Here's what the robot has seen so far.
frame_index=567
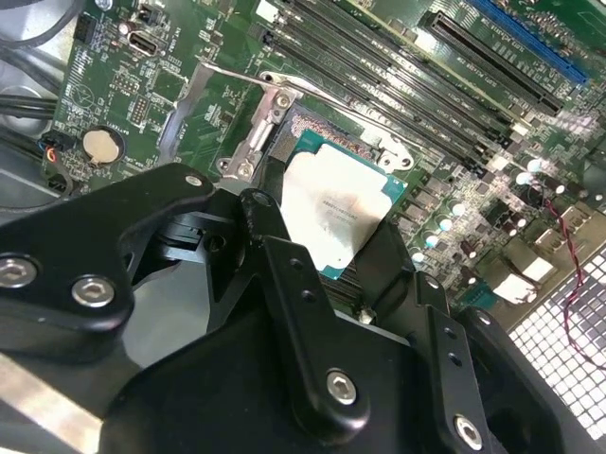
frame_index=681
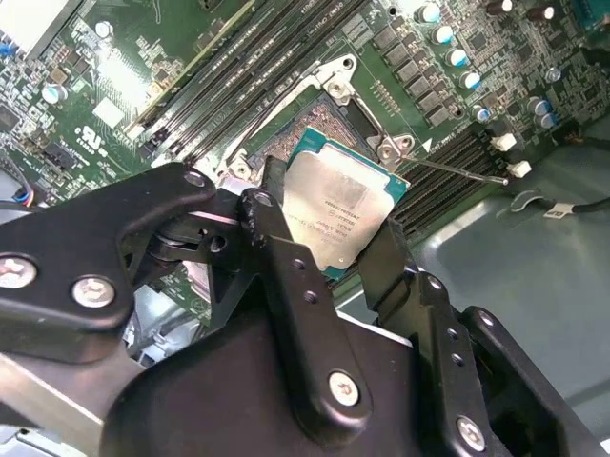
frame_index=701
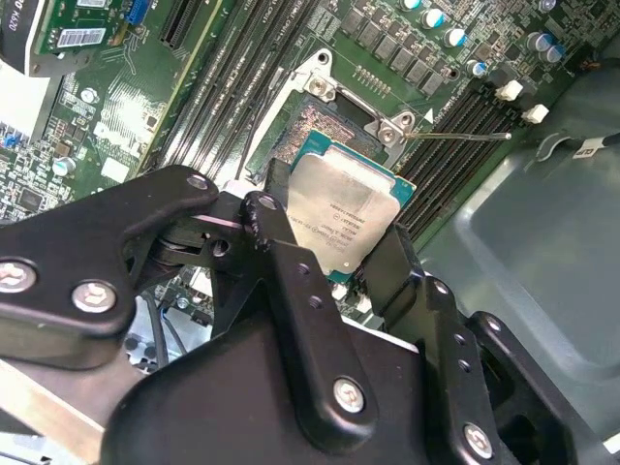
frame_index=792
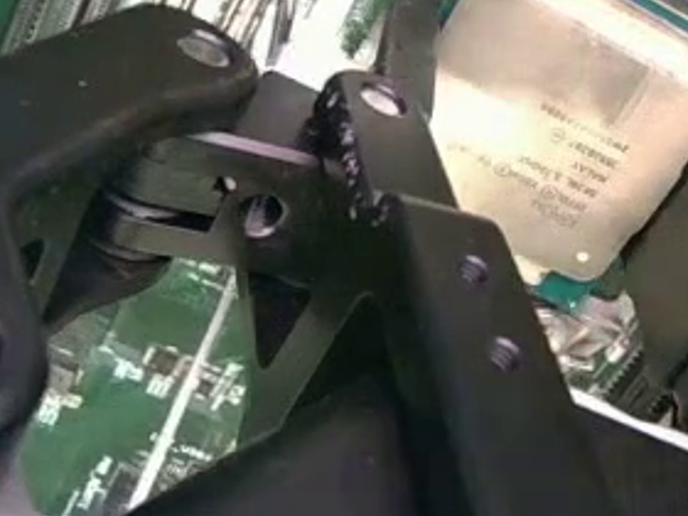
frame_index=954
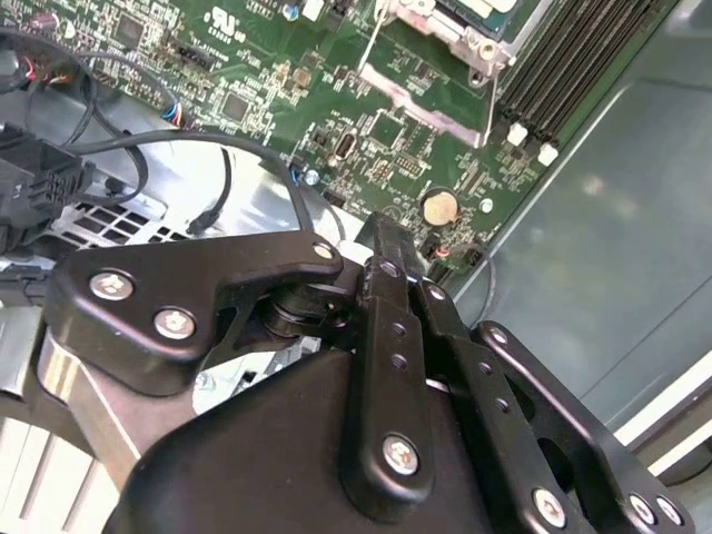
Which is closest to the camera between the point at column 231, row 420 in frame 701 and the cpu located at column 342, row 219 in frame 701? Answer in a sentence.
That's the point at column 231, row 420 in frame 701.
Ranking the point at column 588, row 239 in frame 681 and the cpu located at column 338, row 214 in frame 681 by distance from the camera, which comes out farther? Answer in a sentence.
The point at column 588, row 239 in frame 681 lies farther out.
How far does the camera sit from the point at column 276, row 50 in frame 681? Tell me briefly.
Approximately 19.5 cm.
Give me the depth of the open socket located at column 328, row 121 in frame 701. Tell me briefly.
Somewhere near 21.0 cm.
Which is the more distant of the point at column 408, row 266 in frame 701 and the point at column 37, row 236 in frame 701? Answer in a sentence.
The point at column 408, row 266 in frame 701 is the more distant one.
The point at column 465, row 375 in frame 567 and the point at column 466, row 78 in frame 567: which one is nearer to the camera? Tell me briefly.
The point at column 465, row 375 in frame 567.
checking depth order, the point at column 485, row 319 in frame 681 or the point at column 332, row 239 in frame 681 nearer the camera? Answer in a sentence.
The point at column 485, row 319 in frame 681 is closer to the camera.
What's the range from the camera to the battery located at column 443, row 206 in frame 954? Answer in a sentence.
The battery located at column 443, row 206 in frame 954 sits about 25.1 cm away.
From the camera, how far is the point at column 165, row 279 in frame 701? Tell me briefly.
About 9.8 cm.
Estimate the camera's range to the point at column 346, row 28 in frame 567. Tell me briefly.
About 19.0 cm from the camera.
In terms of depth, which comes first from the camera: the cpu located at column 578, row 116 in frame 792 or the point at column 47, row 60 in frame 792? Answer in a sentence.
The point at column 47, row 60 in frame 792 is closest.
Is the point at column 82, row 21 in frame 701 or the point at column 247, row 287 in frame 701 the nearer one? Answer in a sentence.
It's the point at column 247, row 287 in frame 701.
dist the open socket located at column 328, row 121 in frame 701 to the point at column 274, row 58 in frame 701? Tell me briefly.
Looks like 4.3 cm.
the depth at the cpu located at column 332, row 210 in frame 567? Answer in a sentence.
That's 14.4 cm.
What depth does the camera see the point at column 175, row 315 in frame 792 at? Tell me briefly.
Looks like 18.7 cm.
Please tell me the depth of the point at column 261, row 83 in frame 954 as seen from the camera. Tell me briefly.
Around 22.5 cm.
